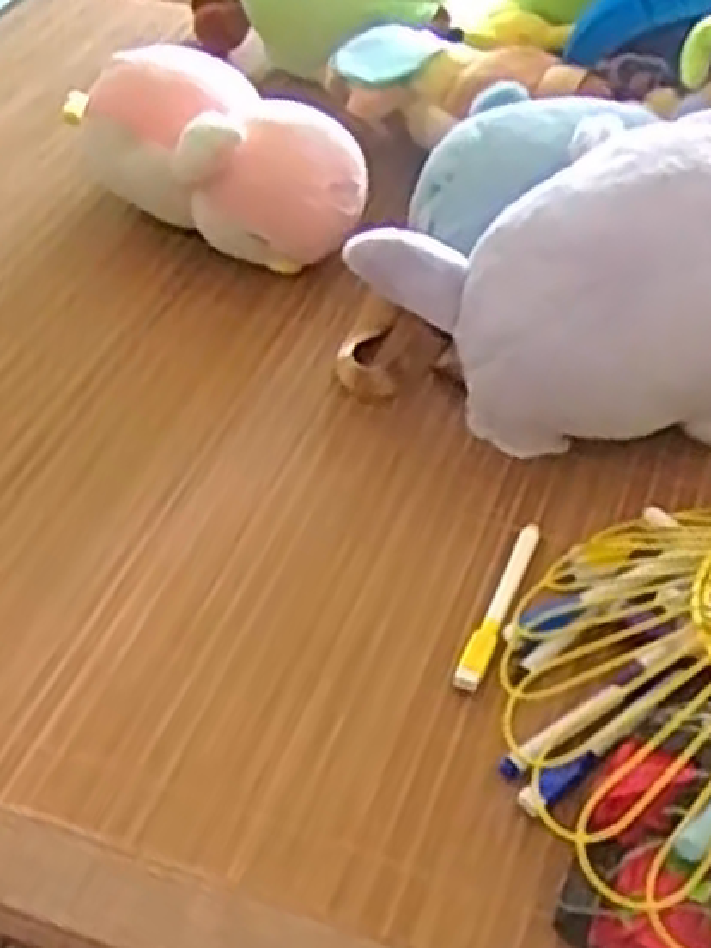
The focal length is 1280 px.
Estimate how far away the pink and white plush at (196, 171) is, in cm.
89.4
